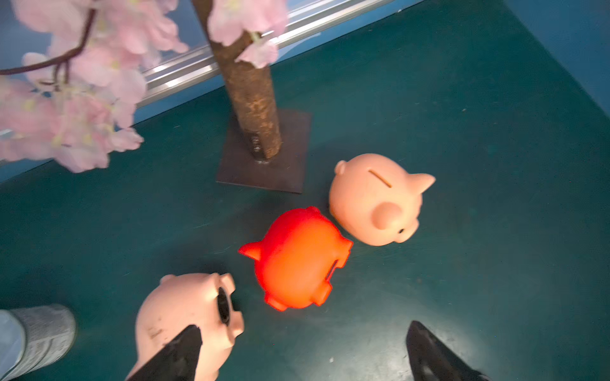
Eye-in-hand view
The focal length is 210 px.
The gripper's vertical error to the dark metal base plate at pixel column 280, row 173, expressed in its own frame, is 0.036 m down.
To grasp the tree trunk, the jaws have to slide left.
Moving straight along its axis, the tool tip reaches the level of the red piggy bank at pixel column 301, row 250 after 0.115 m.
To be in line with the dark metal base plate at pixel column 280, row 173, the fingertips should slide 0.035 m to the left.
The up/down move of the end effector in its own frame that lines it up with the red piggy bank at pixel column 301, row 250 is 0.062 m down.
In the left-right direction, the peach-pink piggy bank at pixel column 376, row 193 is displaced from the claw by 0.082 m to the right.
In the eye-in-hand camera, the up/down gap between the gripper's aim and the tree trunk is 0.086 m up.
